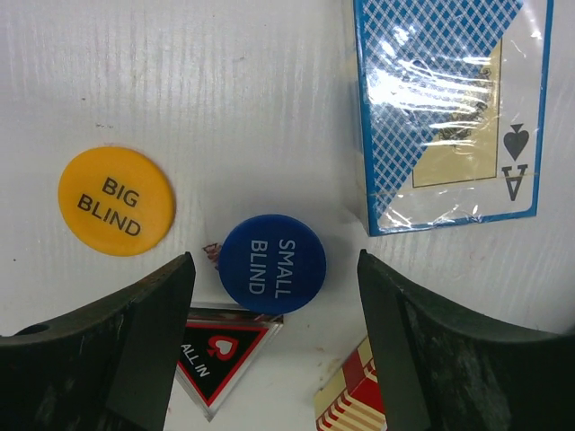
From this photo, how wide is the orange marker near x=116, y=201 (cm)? That'd be about 5.1 cm.
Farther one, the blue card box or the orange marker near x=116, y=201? The orange marker is more distant.
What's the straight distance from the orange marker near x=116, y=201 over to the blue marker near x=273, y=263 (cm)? I'd say 7.3 cm.
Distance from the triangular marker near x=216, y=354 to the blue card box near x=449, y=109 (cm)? Roughly 14.7 cm.
